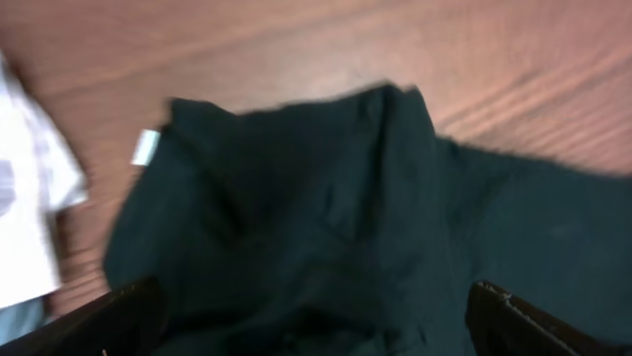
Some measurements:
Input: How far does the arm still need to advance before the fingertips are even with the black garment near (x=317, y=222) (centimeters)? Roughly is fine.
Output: 12
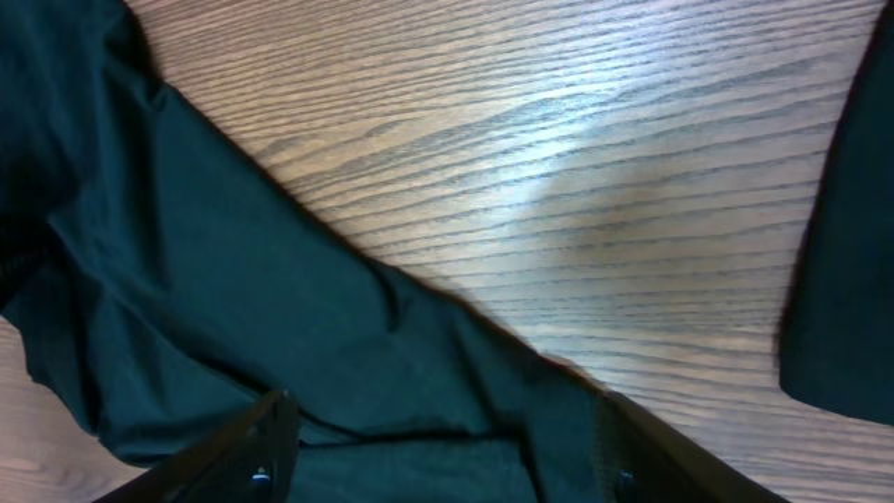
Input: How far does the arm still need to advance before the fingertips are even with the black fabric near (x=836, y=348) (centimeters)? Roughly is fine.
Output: 9
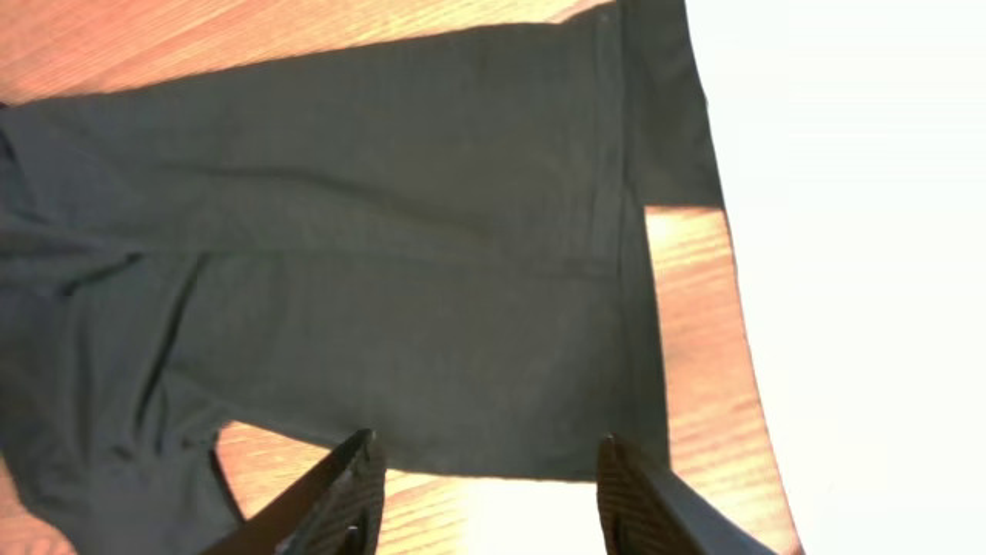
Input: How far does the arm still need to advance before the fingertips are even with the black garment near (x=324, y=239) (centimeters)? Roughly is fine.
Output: 29
